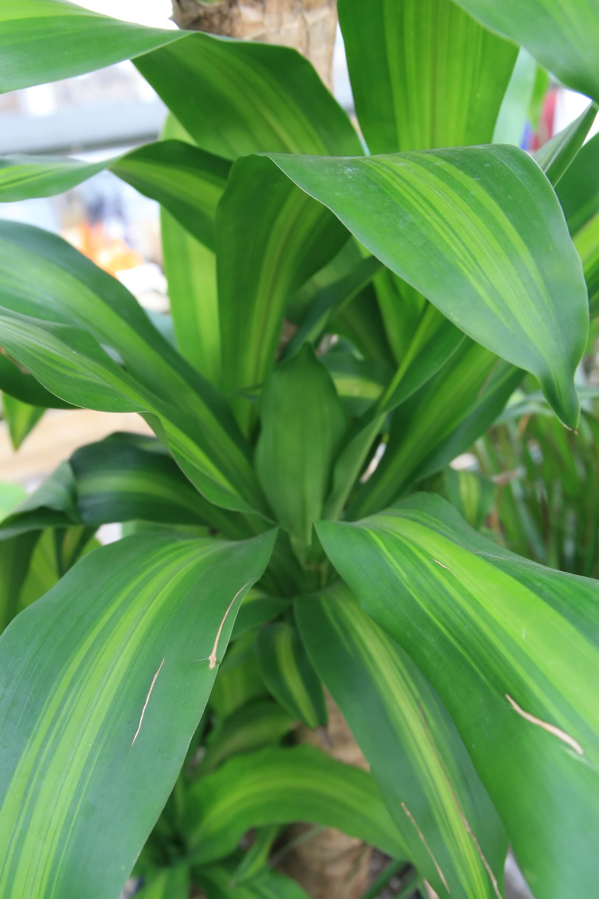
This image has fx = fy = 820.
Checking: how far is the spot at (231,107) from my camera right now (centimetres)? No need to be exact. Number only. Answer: 58
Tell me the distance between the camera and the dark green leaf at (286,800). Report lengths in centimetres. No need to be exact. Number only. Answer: 68
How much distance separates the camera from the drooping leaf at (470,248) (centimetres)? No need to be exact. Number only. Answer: 40
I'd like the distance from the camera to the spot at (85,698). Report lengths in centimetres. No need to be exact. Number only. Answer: 42
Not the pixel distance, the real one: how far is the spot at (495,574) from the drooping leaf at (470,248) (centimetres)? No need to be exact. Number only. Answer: 16
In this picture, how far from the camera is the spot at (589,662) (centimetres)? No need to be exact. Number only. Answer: 38
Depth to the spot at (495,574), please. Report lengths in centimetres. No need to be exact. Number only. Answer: 42
